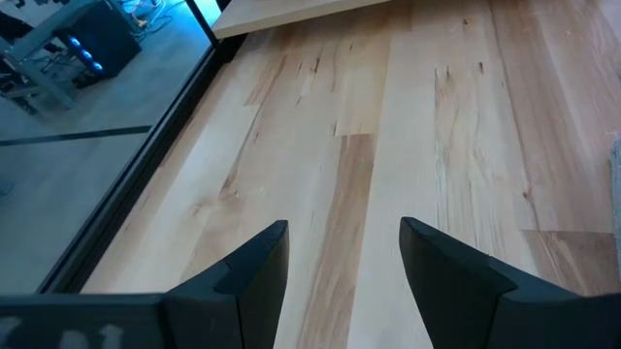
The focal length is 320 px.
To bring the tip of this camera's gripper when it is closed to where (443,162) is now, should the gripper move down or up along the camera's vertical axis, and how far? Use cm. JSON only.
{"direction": "up", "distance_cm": 3.0}

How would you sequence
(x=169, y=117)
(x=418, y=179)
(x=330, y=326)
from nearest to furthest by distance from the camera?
(x=330, y=326), (x=418, y=179), (x=169, y=117)

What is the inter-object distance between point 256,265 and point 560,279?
0.542ft

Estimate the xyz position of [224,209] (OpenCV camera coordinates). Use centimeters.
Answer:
(-7.4, 2.6, 26.1)

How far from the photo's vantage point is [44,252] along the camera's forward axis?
63.78 inches

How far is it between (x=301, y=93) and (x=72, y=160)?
2.428 m

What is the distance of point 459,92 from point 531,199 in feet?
0.362

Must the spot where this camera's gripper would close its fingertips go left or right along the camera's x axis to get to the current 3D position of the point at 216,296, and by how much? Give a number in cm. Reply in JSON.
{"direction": "left", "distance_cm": 2.8}

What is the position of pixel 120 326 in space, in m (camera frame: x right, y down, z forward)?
(-0.022, 0.017, 0.036)

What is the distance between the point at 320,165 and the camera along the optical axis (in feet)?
0.845

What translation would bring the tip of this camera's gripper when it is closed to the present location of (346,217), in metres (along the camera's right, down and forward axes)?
(0.013, 0.008, 0.110)

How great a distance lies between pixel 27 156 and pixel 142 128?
1117mm

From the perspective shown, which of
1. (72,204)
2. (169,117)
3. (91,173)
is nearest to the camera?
(169,117)

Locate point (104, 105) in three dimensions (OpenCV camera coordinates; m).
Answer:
(-1.678, -0.584, 2.493)

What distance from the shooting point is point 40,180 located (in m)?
2.097

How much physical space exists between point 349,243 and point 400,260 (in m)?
0.034

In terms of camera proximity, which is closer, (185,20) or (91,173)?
(91,173)

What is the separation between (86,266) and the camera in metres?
0.262

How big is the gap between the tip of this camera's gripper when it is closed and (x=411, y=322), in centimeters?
9.2

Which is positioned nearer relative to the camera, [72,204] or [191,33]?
[72,204]

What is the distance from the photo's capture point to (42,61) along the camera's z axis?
2795 mm

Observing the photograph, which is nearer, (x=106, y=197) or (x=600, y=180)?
(x=600, y=180)

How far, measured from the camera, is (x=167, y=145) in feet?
1.118

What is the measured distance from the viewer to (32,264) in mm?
1590

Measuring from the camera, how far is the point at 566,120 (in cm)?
21.1

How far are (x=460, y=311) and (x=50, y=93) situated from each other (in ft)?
11.470

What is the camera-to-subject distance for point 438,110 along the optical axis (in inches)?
9.98
